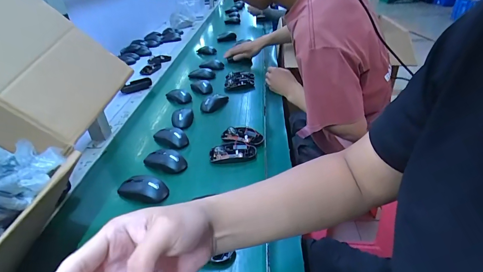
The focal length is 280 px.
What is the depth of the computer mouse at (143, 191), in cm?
55.5
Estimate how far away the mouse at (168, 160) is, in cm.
62.5
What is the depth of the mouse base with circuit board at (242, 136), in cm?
69.4
